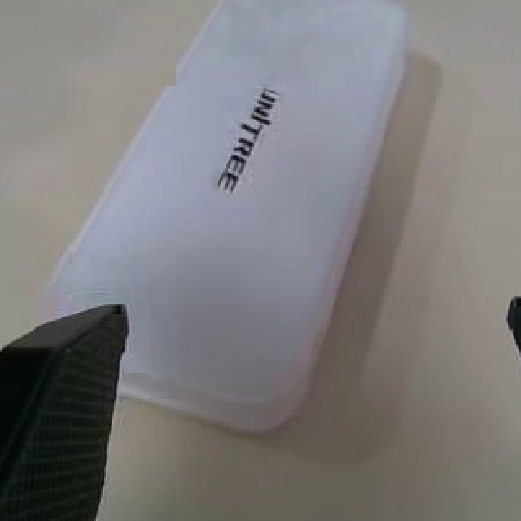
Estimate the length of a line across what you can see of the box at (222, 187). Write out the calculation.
Real size ≈ 7.1 cm
Edge pixels: (124, 156), (355, 229)
Apparent size = √((355 − 124)² + (229 − 156)²) = 242 px
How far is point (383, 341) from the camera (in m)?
0.178
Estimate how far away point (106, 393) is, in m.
0.093
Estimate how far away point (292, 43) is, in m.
0.214
